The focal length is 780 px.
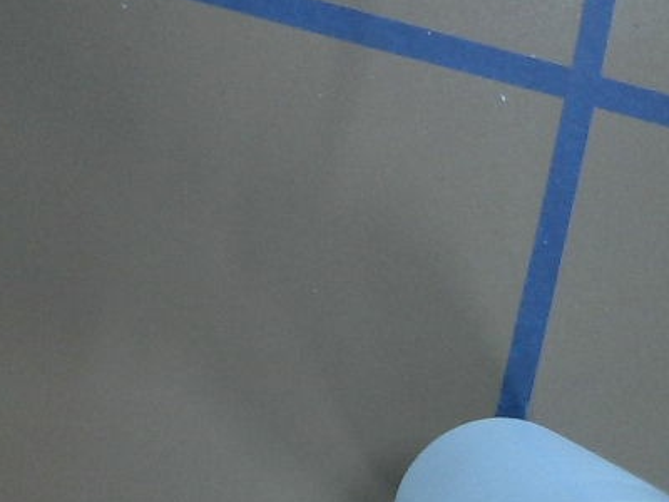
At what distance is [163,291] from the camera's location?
0.751ft

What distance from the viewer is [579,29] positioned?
242mm

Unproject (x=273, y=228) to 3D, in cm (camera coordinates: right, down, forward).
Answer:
(-1.8, -0.7, 23.2)

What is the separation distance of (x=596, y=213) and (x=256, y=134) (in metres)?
0.109

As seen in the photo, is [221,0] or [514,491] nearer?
[514,491]

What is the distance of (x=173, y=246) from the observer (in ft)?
0.752

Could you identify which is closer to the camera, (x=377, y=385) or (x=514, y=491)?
(x=514, y=491)

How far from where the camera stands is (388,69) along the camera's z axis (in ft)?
0.773

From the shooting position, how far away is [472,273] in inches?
9.41

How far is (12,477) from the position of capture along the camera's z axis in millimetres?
225

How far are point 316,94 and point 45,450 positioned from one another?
0.131m

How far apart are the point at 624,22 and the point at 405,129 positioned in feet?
0.259

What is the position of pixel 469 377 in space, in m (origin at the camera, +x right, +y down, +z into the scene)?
(0.042, 0.039, 0.239)

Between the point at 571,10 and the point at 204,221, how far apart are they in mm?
131

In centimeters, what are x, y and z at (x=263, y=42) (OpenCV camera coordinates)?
(-2.1, -6.2, 23.1)

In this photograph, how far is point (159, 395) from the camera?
0.229 meters

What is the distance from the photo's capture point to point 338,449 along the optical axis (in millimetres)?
235

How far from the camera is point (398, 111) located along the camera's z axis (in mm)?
236

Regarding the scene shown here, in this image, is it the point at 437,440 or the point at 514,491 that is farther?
the point at 437,440

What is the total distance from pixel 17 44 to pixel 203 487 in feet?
0.458

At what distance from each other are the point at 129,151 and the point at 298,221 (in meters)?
0.053
